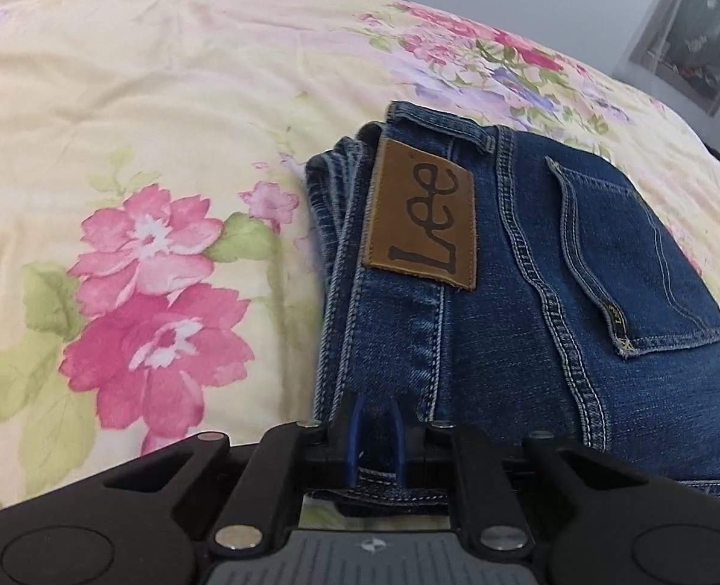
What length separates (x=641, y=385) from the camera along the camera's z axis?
0.160m

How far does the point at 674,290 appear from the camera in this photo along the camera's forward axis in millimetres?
224

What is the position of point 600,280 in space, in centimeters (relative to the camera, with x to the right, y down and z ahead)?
(12.2, -0.7, 20.5)

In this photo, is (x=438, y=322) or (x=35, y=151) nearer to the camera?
(x=438, y=322)

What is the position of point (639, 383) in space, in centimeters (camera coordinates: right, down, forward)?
(11.8, 3.8, 16.1)

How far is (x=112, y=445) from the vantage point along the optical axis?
0.130 m

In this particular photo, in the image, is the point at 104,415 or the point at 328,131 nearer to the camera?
the point at 104,415

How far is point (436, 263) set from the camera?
193 millimetres

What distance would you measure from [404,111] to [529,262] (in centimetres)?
10.4

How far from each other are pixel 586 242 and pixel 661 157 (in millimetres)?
421

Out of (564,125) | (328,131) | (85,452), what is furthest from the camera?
(564,125)

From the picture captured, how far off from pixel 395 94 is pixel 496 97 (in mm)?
130

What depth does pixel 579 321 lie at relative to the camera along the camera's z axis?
181mm

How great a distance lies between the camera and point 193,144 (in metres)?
0.247

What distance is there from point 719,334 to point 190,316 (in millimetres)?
281

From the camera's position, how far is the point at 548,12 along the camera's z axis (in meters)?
1.511

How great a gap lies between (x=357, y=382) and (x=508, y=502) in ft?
0.308

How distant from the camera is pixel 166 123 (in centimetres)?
25.2

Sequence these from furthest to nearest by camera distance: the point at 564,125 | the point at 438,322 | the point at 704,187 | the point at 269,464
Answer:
1. the point at 704,187
2. the point at 564,125
3. the point at 438,322
4. the point at 269,464

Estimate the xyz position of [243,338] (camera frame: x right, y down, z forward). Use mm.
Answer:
(-46, 18, 174)

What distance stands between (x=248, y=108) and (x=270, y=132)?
3.3cm

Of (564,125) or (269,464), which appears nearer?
(269,464)

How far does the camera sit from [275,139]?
27.1 centimetres
